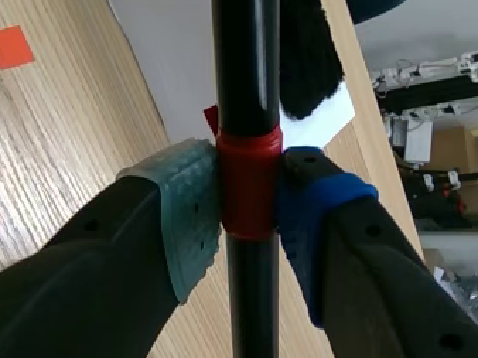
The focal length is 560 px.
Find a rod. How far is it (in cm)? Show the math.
Location: (242, 95)
Edge pixels: (218, 151), (280, 151)
Size in pixels = 280 - 218 = 62 px
Physical size ≈ 1.3 cm
Depth = focal length × physical size / size in pixels = 560 × 1.3 / 62 = 11.7 cm
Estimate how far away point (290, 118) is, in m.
0.336
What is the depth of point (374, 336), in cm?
7.5
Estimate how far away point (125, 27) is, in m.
0.338
